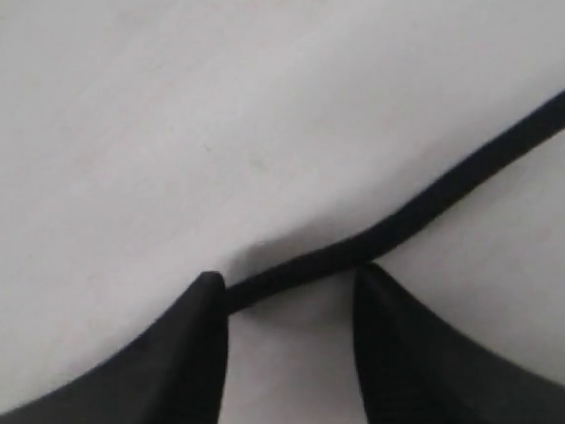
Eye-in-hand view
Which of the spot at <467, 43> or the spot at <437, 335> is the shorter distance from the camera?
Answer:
the spot at <437, 335>
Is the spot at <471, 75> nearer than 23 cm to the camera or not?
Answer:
yes
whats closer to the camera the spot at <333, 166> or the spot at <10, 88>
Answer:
the spot at <333, 166>
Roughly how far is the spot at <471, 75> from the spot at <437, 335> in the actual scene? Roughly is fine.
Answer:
~6 cm
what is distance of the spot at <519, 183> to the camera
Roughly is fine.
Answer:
~11 cm
